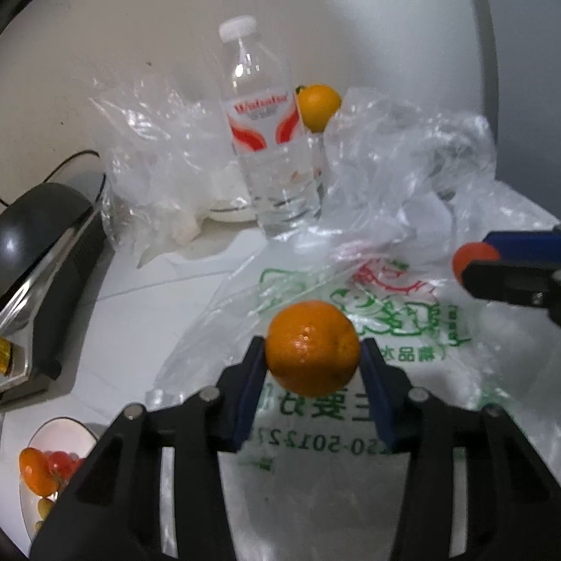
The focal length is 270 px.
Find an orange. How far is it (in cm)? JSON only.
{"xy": [312, 343], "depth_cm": 10.0}
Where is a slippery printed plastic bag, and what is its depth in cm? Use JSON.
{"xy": [312, 486], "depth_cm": 11.0}
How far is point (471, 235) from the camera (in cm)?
16.8
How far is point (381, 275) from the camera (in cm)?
18.1
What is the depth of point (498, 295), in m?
0.093
